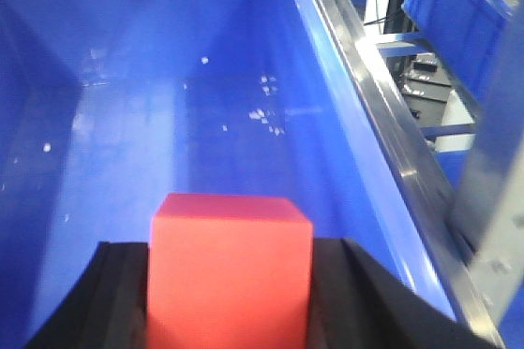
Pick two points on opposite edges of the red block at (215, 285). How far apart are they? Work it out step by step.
True size ≈ 3.4 cm
Edge pixels: (148, 283), (309, 290)
Apparent size = sqrt((309 - 148)^2 + (290 - 283)^2) = 161 px
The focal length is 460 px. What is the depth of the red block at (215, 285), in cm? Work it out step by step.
Depth = focal length * true size / apparent size = 460 * 3.4 / 161 = 9.7 cm
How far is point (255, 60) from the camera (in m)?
0.60
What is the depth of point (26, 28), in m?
0.55
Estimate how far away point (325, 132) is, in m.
0.34
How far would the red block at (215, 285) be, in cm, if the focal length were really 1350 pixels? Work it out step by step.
Depth = focal length * true size / apparent size = 1350 * 3.4 / 161 = 28.5 cm
